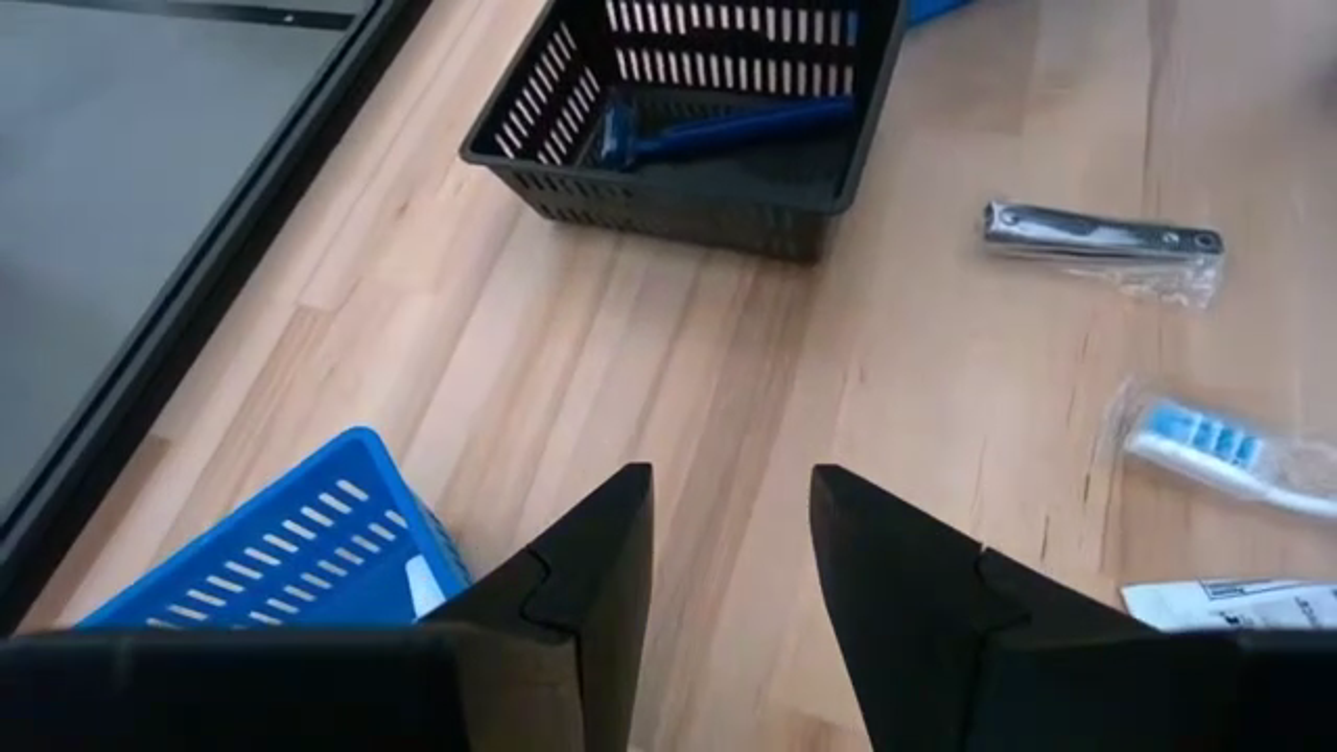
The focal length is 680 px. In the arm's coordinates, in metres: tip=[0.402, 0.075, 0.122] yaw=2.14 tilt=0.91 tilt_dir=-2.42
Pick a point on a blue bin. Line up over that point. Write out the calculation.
Blue bin: pixel (293, 554)
Going straight down, the gripper lands at: (780, 642)
Offset right in the image ≈ -0.159 m
Offset up in the image ≈ 0.027 m
Image right, in the arm's axes = (cos(yaw), sin(yaw)) = (cos(2.14), sin(2.14)) = (-0.539, 0.842)
Image up, in the arm's axes = (-sin(yaw), cos(yaw)) = (-0.842, -0.539)
Move = offset right × image right + offset up × image up = -0.159 × (-0.539, 0.842) + 0.027 × (-0.842, -0.539) = (0.063, -0.148) m
Goal = tip + move = (0.402, 0.075) + (0.063, -0.148) = (0.465, -0.073) m
Length of the move = √(0.063² + (-0.148)²) = 0.161 m
Already lined up (within 0.02 m)? 0.161 ≥ 0.02, so no
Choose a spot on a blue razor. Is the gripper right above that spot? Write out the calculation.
Blue razor: pixel (721, 130)
Going straight down, the gripper lands at: (780, 642)
Offset right in the image ≈ -0.007 m
Offset up in the image ≈ 0.211 m
Image right, in the arm's axes = (cos(yaw), sin(yaw)) = (cos(2.14), sin(2.14)) = (-0.539, 0.842)
Image up, in the arm's axes = (-sin(yaw), cos(yaw)) = (-0.842, -0.539)
Move = offset right × image right + offset up × image up = -0.007 × (-0.539, 0.842) + 0.211 × (-0.842, -0.539) = (-0.174, -0.120) m
Goal = tip + move = (0.402, 0.075) + (-0.174, -0.120) = (0.228, -0.045) m
Length of the move = √((-0.174)² + (-0.120)²) = 0.211 m
Lined up (within 0.02 m)? 0.211 ≥ 0.02, so no
